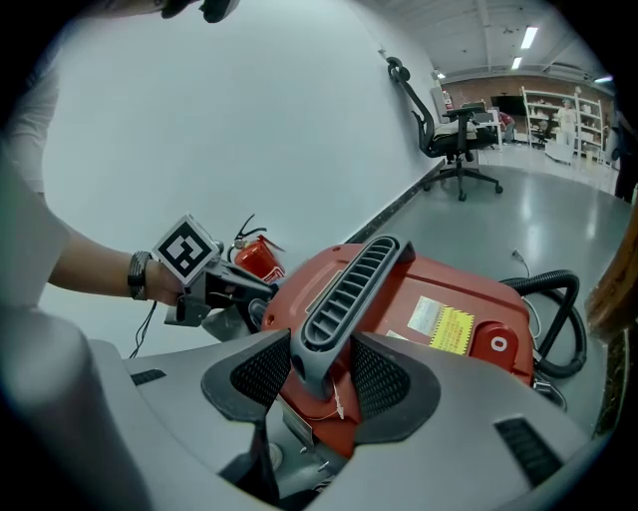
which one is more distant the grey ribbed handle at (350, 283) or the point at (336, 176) The point at (336, 176).
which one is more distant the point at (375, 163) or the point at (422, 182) The point at (422, 182).
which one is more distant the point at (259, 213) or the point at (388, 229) The point at (388, 229).
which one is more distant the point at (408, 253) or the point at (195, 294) The point at (195, 294).
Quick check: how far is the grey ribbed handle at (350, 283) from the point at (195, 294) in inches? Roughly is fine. ~8 inches.
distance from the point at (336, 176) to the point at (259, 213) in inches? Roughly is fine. ~17 inches.
